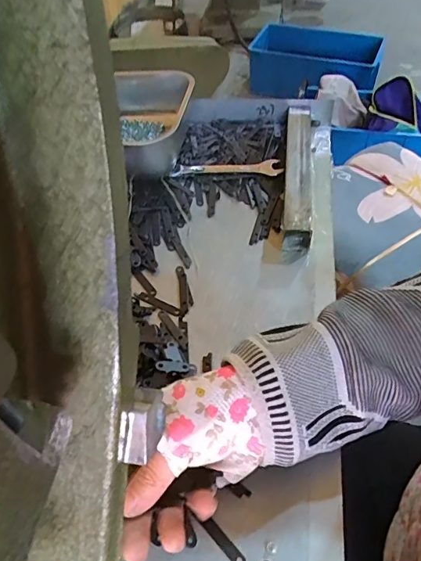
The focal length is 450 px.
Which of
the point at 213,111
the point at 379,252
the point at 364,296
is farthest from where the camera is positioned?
the point at 379,252

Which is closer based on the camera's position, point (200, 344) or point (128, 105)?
point (200, 344)

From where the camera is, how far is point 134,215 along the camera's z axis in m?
0.534

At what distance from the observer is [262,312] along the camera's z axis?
0.438 meters

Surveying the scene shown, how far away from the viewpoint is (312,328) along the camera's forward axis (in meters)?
0.309

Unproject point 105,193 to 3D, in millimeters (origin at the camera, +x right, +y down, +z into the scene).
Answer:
(-29, -24, 126)

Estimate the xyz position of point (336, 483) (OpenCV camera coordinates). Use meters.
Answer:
(0.093, 0.150, 0.327)

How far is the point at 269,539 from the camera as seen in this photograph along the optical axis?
309mm

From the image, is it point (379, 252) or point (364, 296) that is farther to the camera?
point (379, 252)

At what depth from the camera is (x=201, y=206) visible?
1.790ft

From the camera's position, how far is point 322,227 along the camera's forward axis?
1.656 feet

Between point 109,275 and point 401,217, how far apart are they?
0.850m

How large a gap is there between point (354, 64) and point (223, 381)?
84.72 inches

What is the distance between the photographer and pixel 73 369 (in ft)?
0.471

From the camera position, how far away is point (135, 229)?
513mm

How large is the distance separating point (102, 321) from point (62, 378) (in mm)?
25

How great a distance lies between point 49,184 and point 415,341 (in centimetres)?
27.1

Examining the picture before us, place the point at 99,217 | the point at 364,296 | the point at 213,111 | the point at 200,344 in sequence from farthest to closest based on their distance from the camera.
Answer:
the point at 213,111 → the point at 200,344 → the point at 364,296 → the point at 99,217

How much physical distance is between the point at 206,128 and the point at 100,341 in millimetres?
552

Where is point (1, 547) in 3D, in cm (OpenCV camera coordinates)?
(-4.4, 5.6, 9.4)

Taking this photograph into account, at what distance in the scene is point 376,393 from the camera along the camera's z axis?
0.300m

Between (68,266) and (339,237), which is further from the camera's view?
(339,237)

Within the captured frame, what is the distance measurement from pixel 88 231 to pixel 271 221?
1.312ft
